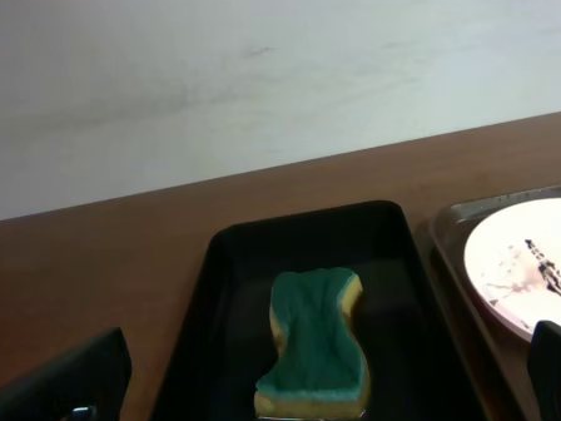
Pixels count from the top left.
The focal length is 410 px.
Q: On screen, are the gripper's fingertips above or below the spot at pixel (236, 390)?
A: above
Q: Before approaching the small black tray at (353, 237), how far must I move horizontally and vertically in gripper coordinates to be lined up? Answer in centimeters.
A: 2.1 cm to the right / 14.0 cm down
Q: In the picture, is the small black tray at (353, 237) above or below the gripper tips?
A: above
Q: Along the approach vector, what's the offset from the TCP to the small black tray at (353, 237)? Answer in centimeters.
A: approximately 28.3 cm
